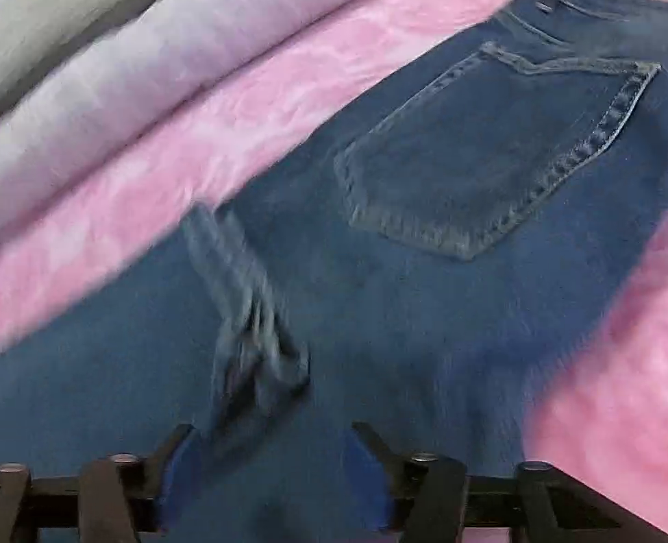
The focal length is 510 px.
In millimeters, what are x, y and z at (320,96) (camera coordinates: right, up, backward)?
(-9, 144, -403)

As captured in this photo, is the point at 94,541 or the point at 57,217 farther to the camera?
the point at 57,217

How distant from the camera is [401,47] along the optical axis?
0.402 meters

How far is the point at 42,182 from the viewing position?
0.461m

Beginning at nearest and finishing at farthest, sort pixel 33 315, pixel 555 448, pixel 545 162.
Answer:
1. pixel 555 448
2. pixel 545 162
3. pixel 33 315

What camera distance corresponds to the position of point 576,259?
0.184m

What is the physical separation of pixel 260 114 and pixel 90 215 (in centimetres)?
18.5

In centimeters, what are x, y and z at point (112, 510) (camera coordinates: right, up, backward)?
(-3.4, -3.7, -6.8)

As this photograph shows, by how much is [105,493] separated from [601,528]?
0.083m

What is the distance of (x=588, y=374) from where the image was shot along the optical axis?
0.537 feet

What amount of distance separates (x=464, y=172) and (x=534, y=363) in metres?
0.094

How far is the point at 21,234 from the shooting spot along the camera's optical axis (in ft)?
1.572

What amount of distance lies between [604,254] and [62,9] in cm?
57.9

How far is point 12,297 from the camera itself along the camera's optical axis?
41.1cm

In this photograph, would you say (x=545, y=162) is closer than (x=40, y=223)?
Yes

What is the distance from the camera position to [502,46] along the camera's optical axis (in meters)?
0.288

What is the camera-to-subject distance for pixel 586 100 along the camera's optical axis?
9.02 inches

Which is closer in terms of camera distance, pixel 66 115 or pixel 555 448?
pixel 555 448

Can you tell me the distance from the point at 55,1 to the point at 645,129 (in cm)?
58.9

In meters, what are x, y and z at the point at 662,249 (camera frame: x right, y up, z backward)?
(0.139, 0.012, -0.183)

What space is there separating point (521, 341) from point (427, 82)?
168 millimetres

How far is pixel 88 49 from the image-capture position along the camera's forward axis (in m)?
0.444

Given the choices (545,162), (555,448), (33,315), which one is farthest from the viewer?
(33,315)
